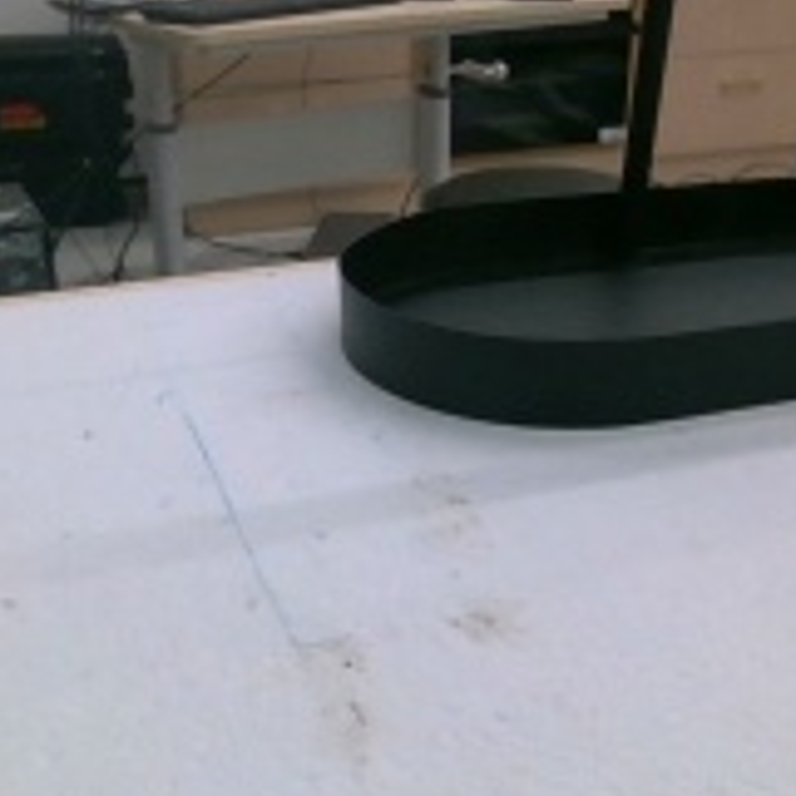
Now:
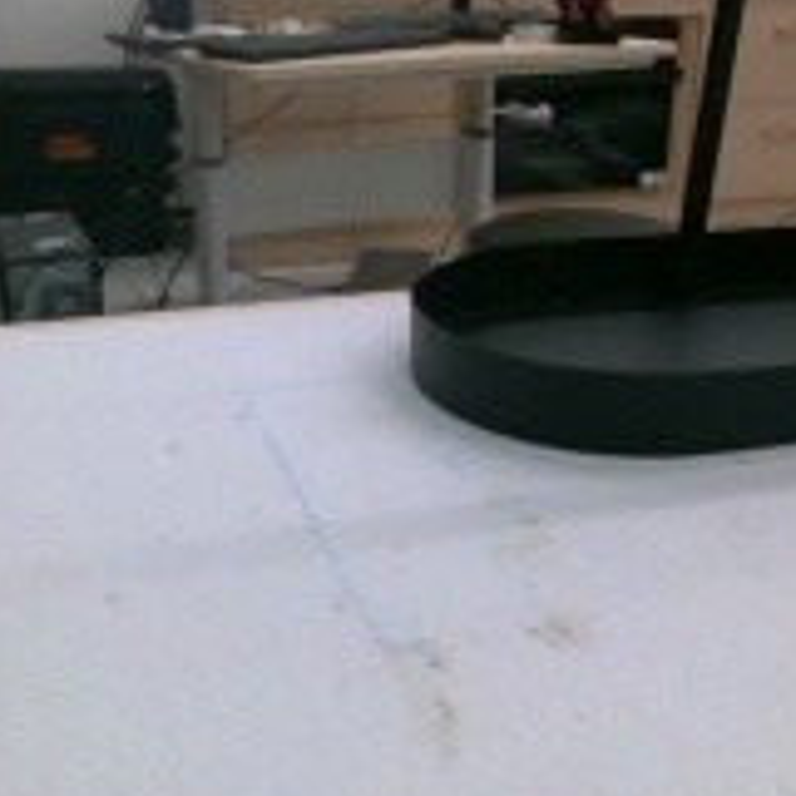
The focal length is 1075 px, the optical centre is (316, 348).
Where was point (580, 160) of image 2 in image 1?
[539, 117]
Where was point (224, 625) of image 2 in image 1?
[127, 628]
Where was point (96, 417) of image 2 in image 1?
[7, 404]
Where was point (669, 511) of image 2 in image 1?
[605, 486]
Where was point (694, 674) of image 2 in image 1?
[625, 665]
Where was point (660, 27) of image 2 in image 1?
out of view
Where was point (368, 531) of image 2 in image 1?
[287, 519]
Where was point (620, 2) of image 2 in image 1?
out of view
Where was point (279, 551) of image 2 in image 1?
[191, 544]
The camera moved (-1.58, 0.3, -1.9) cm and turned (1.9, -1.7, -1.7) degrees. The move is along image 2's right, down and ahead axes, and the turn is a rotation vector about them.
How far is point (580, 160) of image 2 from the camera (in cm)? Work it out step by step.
In image 1: (539, 117)
Lens distortion: small
With the camera's turn undone = (539, 117) rotated by (-1.9, 1.7, 1.7) degrees = (577, 160)
Shift in x = 577 - 580 = -3 px, too small to triangulate
Depth by eye ~ 295.2 cm
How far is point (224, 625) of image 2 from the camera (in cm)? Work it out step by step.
In image 1: (127, 628)
Lens distortion: small
With the camera's turn undone = (127, 628) rotated by (-1.9, 1.7, 1.7) degrees = (149, 660)
Shift in x = 149 - 224 = -75 px
Pixels from centre = 149 - 316 = -167 px
Depth = (focal length * move right - pixels from centre * move ahead) / shift = (1075 * (-1.58) - (-167) * (-1.9)) / (-75) = (-1698.5 - 317.3) / (-75) = -2015.8 / (-75) = 26.9 cm
